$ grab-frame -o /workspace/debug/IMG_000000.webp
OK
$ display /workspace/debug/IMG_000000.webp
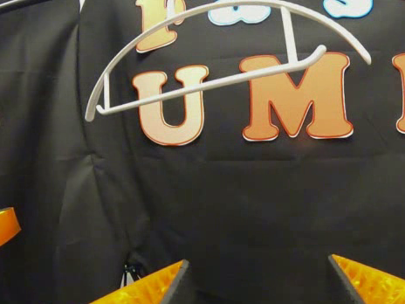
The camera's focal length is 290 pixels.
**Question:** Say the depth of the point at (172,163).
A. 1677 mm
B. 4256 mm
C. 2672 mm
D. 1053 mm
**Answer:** D

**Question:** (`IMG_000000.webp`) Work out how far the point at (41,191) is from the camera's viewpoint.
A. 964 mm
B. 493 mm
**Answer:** A

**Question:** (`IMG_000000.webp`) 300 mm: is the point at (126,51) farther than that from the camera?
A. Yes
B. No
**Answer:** A

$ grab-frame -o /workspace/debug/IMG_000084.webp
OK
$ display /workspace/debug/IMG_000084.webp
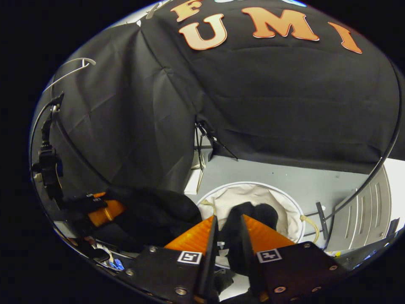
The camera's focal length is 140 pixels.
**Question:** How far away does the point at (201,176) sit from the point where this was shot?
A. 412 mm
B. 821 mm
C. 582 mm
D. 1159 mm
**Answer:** D

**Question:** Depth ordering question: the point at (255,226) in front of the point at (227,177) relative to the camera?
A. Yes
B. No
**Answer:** A

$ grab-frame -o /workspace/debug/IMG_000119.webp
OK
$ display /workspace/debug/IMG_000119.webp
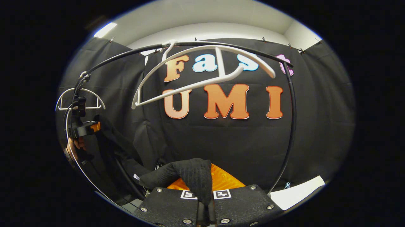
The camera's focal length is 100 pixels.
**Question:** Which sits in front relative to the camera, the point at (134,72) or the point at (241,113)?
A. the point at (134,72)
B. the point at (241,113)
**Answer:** B

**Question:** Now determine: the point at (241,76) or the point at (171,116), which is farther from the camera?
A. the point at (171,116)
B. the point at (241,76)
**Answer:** A

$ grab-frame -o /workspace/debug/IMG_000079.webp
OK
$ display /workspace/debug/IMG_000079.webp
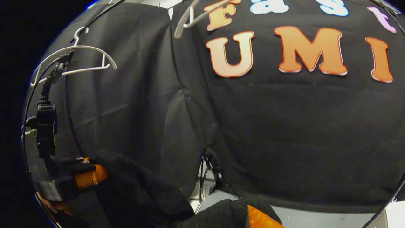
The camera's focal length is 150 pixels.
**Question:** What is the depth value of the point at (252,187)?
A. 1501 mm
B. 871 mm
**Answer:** B

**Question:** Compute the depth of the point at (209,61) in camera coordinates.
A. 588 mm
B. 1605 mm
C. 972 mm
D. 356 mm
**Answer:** C

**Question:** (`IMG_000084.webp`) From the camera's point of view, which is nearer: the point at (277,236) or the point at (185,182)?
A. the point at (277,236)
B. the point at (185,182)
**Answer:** A

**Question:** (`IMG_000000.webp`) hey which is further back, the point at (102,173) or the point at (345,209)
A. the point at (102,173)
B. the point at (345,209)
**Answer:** A

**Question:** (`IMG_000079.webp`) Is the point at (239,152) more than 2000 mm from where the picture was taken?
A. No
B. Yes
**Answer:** A

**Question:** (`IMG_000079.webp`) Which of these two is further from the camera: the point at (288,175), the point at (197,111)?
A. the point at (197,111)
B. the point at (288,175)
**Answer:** A

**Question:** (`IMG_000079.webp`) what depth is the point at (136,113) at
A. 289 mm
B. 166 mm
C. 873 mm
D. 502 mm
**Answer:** C

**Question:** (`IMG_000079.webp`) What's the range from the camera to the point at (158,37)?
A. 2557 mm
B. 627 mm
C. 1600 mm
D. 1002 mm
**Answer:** D

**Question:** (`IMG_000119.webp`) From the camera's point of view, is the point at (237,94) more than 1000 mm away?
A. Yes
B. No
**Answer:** B

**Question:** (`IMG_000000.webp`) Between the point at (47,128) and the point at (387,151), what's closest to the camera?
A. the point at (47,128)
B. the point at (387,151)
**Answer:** B

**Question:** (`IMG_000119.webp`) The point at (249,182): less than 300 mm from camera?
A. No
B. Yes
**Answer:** A

